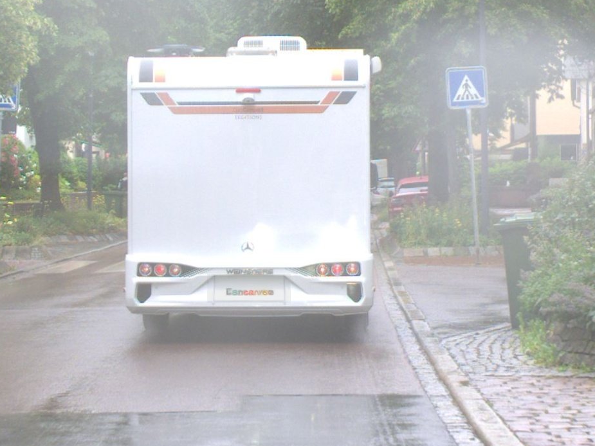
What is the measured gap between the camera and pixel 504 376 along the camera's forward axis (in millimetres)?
16276

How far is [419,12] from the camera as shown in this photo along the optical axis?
140 ft

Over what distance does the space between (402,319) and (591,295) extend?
6.70 metres

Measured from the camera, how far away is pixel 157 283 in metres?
19.4

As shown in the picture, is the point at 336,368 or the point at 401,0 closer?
the point at 336,368

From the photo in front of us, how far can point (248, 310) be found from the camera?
63.7 ft

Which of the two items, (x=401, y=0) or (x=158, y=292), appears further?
(x=401, y=0)

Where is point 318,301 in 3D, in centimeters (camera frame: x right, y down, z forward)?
(19, 69, 1945)

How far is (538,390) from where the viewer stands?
15.3 meters

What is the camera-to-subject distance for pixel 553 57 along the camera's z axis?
49832mm

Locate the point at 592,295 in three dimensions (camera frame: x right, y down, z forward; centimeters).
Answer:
(219, 53, 1644)

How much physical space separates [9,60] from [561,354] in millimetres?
19375

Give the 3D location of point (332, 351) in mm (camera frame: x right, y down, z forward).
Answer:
(302, 1122, 19311)

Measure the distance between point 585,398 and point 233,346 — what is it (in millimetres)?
5430

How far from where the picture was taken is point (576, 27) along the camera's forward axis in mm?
42811

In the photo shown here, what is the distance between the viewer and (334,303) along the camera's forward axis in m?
19.4

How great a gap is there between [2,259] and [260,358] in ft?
52.3

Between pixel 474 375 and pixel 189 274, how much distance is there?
3739mm

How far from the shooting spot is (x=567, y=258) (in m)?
18.8

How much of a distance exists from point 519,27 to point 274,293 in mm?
23513
